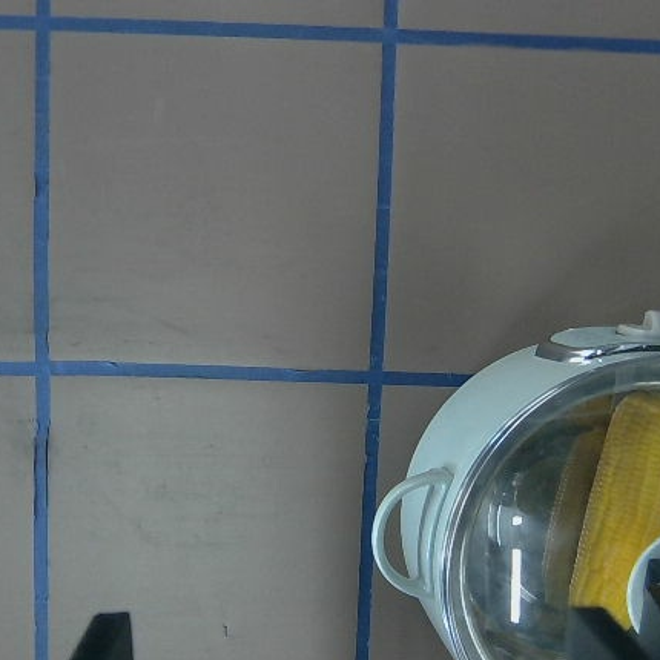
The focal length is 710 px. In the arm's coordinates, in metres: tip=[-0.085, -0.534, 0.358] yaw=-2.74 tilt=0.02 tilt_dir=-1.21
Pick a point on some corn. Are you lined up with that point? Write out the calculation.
Corn: pixel (654, 430)
Going straight down, the gripper lands at: (305, 409)
Offset right in the image ≈ 0.208 m
Offset up in the image ≈ -0.004 m
Image right, in the arm's axes = (cos(yaw), sin(yaw)) = (cos(-2.74), sin(-2.74)) = (-0.920, -0.391)
Image up, in the arm's axes = (-sin(yaw), cos(yaw)) = (0.391, -0.920)
Move = offset right * image right + offset up * image up = 0.208 * (-0.920, -0.391) + (-0.004) * (0.391, -0.920) = (-0.193, -0.078) m
New position = tip + move = (-0.085, -0.534) + (-0.193, -0.078) = (-0.278, -0.612) m
Distance to move = sqrt((-0.193)^2 + (-0.078)^2) = 0.208 m
Lined up (within 0.02 m)? 0.208 >= 0.02, so no
